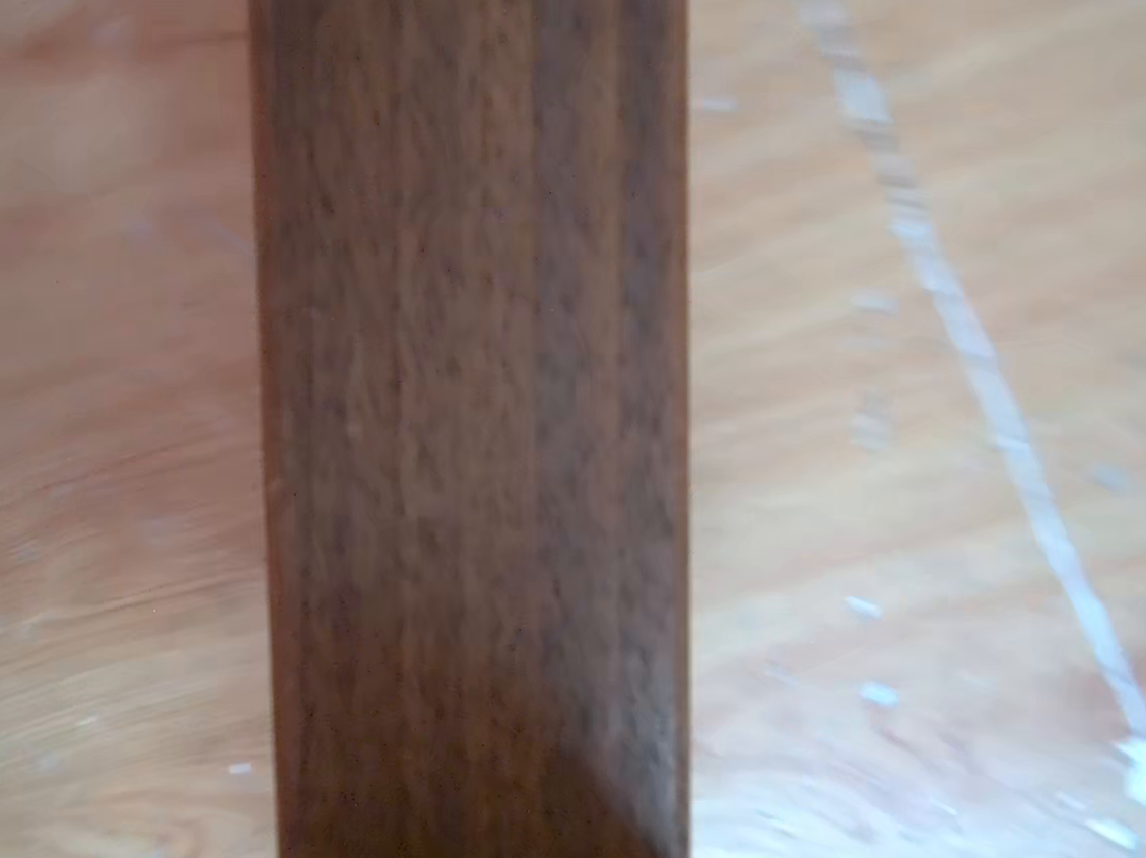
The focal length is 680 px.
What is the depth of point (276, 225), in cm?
7.5
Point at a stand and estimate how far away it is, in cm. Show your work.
Pixel: (473, 458)
Endpoints: (268, 540), (688, 537)
Span in pixels = √((688 - 268)² + (540 - 537)²) = 420 px
True span ≈ 4.7 cm
Distance = focal length × true span / span in pixels = 680 × 4.7 / 420 = 7.6 cm
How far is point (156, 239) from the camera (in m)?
0.168
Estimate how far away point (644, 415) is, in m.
0.076
